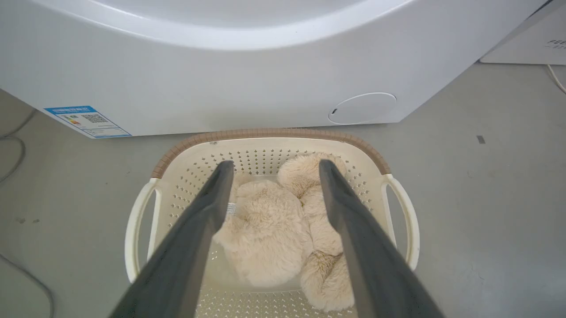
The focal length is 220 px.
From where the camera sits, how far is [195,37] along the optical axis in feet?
0.717

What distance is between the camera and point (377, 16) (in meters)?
0.202

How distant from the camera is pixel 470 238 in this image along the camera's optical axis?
15.73 inches

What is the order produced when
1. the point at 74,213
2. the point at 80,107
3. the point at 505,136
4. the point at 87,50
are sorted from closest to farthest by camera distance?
the point at 87,50
the point at 80,107
the point at 74,213
the point at 505,136

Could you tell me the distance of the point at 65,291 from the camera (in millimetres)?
336

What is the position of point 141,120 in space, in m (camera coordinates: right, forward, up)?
(-0.228, 0.350, 0.055)

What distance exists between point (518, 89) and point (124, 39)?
85.8 centimetres

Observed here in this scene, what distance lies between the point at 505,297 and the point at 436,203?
7.90 inches

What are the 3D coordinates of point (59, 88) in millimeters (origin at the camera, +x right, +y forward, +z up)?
(-280, 259, 83)

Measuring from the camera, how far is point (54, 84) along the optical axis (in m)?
0.250

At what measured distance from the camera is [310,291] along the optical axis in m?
0.257

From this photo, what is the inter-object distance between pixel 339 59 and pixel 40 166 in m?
0.589

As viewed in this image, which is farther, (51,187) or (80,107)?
(51,187)

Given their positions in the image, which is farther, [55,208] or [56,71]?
[55,208]

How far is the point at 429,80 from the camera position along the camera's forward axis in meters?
0.307

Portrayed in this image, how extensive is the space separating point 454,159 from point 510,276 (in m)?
0.240

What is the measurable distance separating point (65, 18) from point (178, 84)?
0.118 metres

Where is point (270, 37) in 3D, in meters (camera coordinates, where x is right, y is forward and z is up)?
(-0.010, 0.226, 0.123)

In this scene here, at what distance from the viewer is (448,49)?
24.8cm

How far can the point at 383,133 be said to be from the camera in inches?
18.43

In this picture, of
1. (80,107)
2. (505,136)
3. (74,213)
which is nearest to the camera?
(80,107)

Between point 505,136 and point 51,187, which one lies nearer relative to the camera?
point 51,187

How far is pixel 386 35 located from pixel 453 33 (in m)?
0.078
